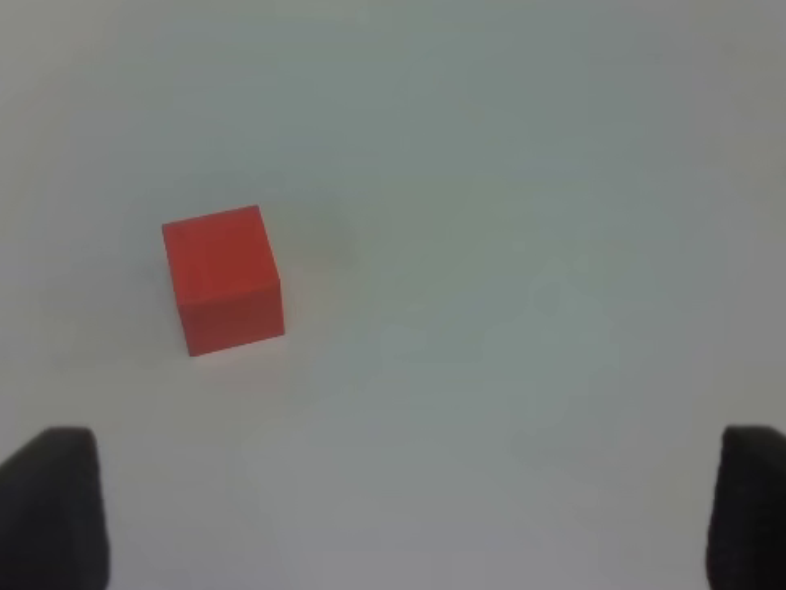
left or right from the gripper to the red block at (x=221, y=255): Left
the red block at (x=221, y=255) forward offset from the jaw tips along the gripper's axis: 25 centimetres
